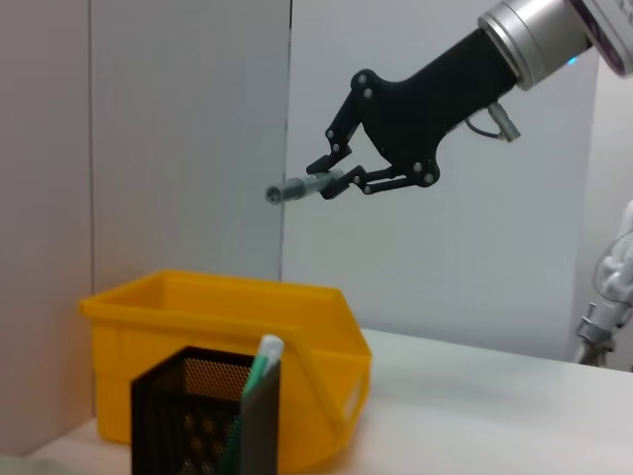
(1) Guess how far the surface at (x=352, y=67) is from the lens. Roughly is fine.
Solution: approximately 87 centimetres
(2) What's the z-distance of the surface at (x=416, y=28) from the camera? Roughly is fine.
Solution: approximately 84 centimetres
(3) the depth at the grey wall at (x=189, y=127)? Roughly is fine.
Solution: approximately 68 centimetres
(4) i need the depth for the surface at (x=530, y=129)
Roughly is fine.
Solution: approximately 82 centimetres
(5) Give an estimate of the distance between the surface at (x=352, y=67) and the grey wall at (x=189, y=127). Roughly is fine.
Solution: approximately 29 centimetres
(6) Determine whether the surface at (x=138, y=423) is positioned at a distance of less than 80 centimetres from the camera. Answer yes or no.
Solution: yes
